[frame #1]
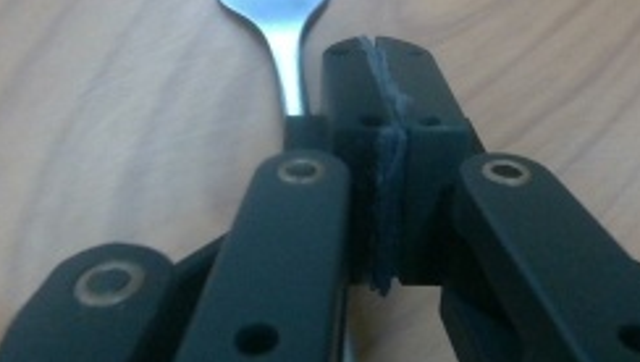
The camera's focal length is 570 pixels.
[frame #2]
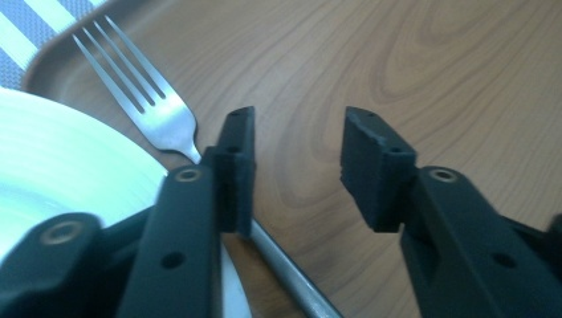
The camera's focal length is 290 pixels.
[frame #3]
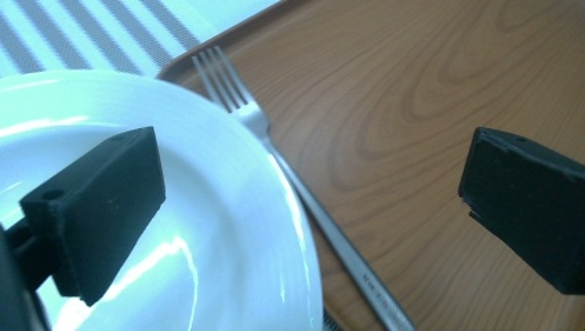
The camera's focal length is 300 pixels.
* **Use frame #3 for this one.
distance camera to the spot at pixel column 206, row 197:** 5.7 in
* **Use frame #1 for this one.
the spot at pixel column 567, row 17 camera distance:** 4.6 in
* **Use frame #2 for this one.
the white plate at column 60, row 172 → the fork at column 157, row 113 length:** 1.8 in
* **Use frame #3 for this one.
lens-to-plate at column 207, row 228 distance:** 5.8 in
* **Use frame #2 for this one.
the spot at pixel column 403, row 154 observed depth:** 3.1 in
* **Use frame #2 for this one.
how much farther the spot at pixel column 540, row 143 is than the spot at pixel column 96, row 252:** 3.9 in
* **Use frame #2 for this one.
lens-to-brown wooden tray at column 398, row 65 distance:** 6.2 in
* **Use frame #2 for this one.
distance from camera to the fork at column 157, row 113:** 5.2 in
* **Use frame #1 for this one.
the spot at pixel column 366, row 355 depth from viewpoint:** 4.3 in
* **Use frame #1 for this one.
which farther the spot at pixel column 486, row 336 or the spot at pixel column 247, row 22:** the spot at pixel column 247, row 22
